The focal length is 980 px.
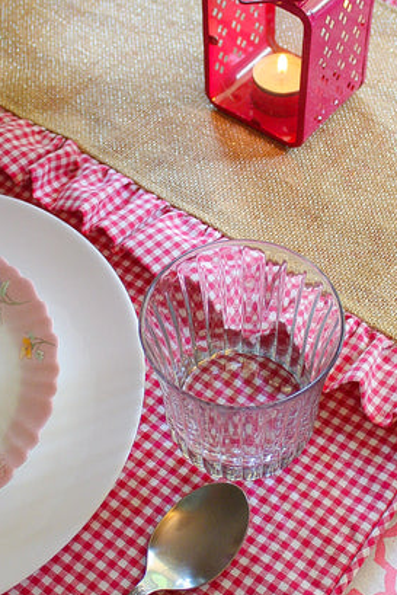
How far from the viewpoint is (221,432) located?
68cm

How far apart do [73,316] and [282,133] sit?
30cm

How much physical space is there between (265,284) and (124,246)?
0.14m

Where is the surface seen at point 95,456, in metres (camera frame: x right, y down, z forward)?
(-0.07, 0.11, 0.68)

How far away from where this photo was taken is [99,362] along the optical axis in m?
0.73

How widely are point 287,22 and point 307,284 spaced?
37 centimetres

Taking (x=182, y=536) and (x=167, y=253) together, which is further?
(x=167, y=253)

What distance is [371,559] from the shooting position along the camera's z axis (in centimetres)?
69

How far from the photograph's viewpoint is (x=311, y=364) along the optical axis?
753mm

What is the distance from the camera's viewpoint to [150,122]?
957 millimetres

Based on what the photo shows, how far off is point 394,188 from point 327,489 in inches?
12.4

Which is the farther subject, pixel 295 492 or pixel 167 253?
pixel 167 253

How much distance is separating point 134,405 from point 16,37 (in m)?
0.52

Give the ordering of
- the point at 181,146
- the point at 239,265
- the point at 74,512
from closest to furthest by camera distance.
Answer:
1. the point at 74,512
2. the point at 239,265
3. the point at 181,146

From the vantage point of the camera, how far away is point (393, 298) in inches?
31.9

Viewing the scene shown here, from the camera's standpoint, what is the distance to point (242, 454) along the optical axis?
70 cm

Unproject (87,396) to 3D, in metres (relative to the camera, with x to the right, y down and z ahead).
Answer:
(-0.08, 0.07, 0.71)

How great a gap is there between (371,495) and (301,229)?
0.26 m

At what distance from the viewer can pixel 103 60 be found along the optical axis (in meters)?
1.02

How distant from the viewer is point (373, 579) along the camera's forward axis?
0.68 metres

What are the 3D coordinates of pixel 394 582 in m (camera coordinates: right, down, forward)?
(0.14, 0.20, 0.68)

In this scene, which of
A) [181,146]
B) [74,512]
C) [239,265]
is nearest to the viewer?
[74,512]
